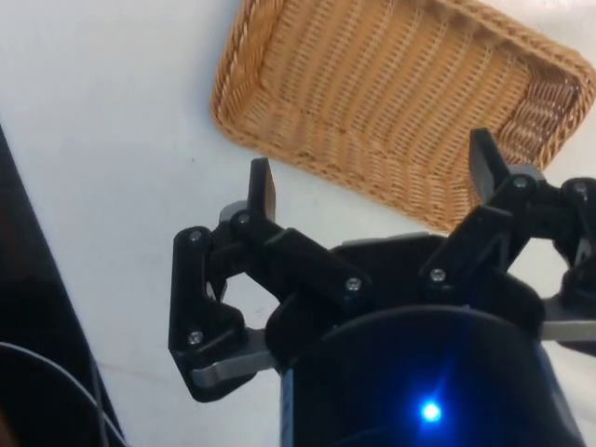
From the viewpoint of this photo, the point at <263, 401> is 31.7 inches away.
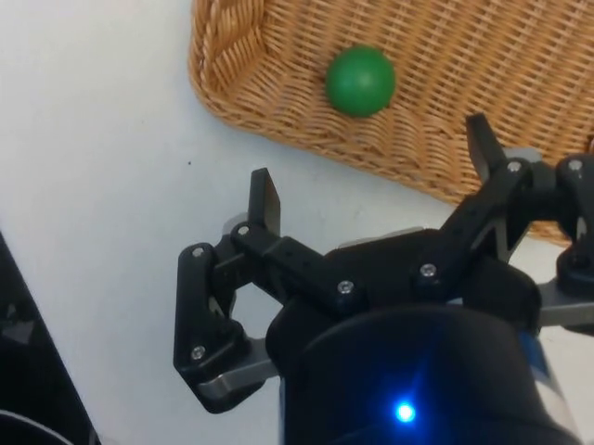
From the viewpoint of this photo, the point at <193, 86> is 13.7 inches away.
